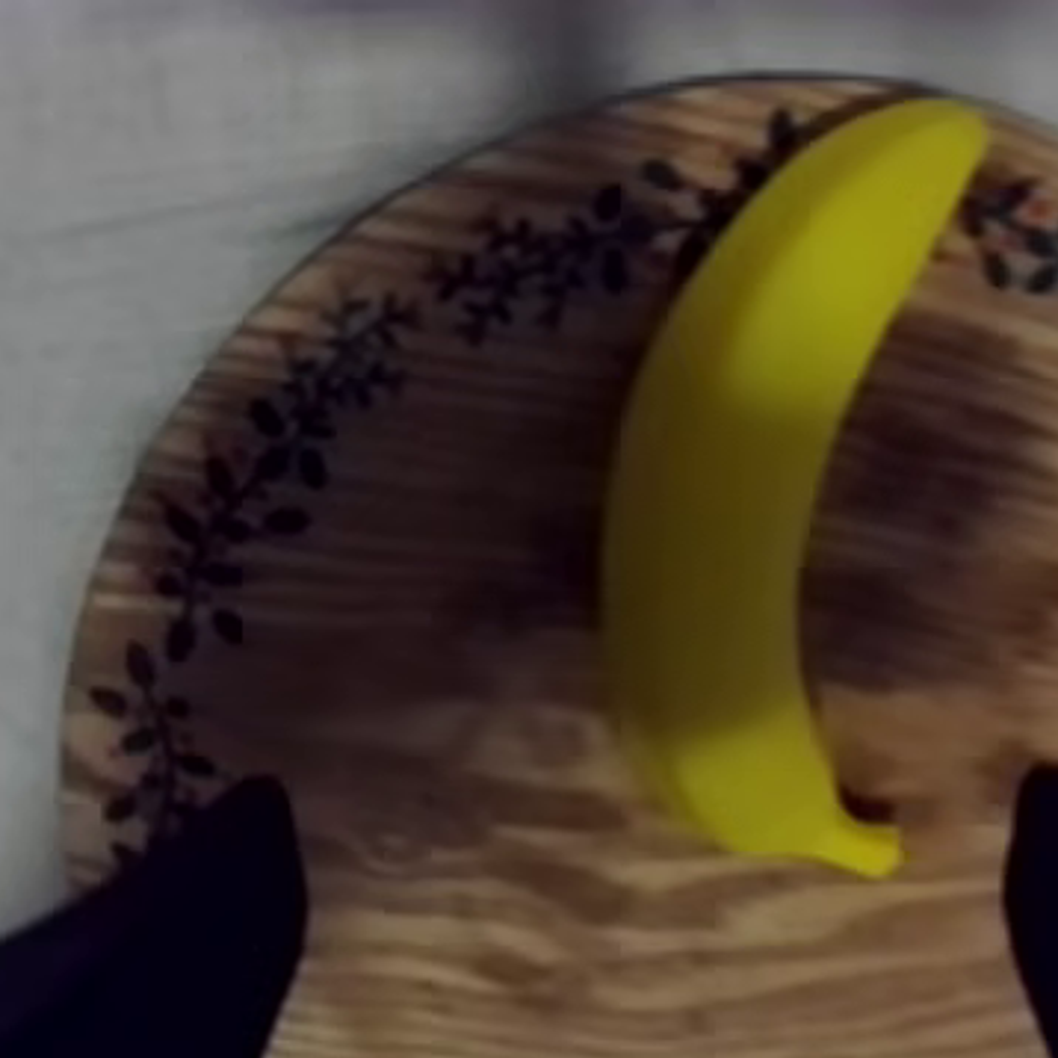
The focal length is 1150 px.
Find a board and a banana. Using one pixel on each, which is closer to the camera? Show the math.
Board: at (341, 562), depth ≈ 19.7 cm
Banana: at (755, 474), depth ≈ 17.5 cm
Compare the depths: 17.5 < 19.7
Closer to the camera: banana
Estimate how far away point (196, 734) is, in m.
0.197
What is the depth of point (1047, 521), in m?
0.223
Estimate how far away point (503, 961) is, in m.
0.225
